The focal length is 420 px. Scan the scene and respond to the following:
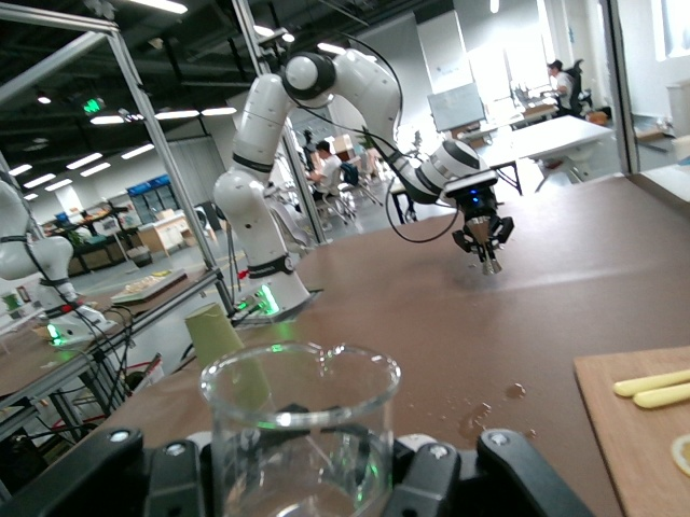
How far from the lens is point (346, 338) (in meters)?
0.88

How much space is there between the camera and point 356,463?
0.10 meters

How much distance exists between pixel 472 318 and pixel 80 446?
75.5 centimetres

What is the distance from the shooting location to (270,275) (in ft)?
3.63

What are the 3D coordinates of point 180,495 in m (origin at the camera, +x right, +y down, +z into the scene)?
(-0.038, 0.054, 0.094)

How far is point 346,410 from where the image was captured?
111mm

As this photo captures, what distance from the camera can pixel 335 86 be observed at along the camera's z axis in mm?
1054

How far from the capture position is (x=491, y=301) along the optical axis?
32.78 inches

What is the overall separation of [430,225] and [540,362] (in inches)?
37.82

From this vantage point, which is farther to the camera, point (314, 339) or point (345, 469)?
point (314, 339)

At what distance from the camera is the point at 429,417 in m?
0.57

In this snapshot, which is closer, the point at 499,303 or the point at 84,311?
the point at 499,303

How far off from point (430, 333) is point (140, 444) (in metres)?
0.72

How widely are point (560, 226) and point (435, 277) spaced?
14.83 inches

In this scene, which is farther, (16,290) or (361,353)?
(16,290)

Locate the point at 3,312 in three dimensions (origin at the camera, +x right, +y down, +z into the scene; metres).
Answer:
(-1.626, 0.248, 1.953)

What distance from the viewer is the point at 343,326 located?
941 millimetres

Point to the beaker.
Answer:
(298, 430)
